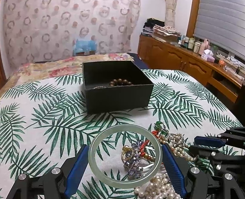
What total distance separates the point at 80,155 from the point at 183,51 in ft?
5.218

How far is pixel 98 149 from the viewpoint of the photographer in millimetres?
174

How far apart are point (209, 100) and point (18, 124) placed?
51.1 centimetres

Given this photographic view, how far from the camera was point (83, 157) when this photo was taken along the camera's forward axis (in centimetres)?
9.4

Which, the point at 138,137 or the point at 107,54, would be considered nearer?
the point at 138,137

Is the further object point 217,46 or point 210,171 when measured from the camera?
point 217,46

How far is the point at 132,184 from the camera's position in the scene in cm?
8.5

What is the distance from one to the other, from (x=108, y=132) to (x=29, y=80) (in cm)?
113.4

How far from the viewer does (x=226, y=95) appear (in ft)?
2.889

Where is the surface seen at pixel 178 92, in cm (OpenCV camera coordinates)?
(16.0, -2.3, 33.5)

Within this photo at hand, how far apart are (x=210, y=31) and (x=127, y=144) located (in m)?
1.947

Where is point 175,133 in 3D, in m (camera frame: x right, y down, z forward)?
(0.099, 0.062, 0.213)

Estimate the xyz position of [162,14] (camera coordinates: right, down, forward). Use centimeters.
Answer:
(70.4, -159.1, 184.3)

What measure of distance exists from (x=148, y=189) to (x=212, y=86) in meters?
1.368

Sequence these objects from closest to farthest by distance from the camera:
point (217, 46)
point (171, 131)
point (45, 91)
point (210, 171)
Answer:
point (210, 171) → point (171, 131) → point (45, 91) → point (217, 46)

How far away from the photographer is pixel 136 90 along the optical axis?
8.94 inches

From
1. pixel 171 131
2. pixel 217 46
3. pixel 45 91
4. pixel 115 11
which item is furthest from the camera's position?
pixel 115 11

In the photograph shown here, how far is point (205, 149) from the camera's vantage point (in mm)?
154

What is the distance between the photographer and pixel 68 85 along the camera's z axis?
0.308 meters

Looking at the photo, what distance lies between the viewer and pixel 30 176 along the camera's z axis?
11.6cm

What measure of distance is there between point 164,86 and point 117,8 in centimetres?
199.6

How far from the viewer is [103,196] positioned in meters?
0.118
